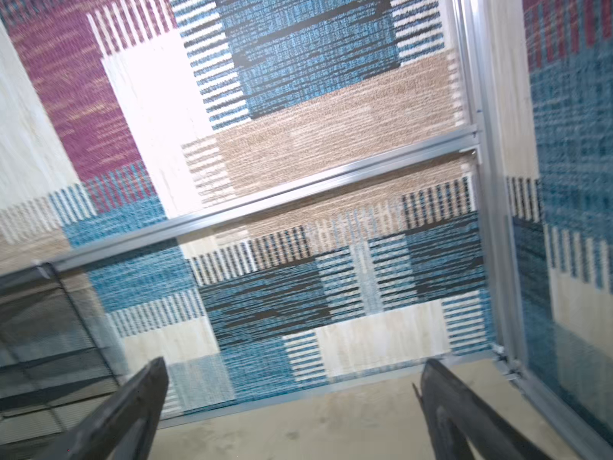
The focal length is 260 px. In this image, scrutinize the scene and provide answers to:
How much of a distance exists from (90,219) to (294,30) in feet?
1.618

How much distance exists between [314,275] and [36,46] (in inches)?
24.03

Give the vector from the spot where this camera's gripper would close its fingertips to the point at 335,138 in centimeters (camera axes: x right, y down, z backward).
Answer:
(5.2, -19.5, -34.8)

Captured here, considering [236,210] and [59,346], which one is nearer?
[236,210]

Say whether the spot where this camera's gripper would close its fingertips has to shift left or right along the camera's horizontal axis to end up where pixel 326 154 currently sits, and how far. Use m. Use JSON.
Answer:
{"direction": "right", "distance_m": 0.037}

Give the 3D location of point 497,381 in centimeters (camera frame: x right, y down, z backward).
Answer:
(31.6, 23.4, -44.4)

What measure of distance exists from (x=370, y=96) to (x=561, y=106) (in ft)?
0.769

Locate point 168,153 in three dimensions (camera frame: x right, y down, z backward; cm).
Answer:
(-24.9, -12.8, -45.3)

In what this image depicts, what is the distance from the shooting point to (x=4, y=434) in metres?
0.586

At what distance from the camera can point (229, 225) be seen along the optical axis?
0.496 metres

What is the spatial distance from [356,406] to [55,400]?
2.213 ft

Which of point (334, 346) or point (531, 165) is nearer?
point (531, 165)

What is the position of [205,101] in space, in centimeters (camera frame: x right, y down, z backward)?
(-17.3, -20.4, -43.0)

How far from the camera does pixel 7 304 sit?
1.628ft

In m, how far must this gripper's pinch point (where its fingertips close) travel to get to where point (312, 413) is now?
0.468

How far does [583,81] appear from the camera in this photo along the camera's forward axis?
0.911 feet

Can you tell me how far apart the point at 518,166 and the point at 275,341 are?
51.1 centimetres

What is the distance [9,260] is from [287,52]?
0.676 m

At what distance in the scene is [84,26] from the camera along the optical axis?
0.405 meters

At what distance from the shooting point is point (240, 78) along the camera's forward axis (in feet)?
1.380

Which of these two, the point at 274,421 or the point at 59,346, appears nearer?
the point at 274,421

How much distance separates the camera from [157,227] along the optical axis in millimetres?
460

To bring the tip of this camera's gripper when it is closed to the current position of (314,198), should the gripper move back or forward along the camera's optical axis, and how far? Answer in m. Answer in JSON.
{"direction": "forward", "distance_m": 0.385}

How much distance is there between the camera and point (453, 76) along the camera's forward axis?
41.8 cm

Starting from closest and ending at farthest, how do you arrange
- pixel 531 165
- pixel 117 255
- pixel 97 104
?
pixel 531 165 < pixel 97 104 < pixel 117 255

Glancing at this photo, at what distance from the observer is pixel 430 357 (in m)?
0.549

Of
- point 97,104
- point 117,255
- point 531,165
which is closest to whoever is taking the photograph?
point 531,165
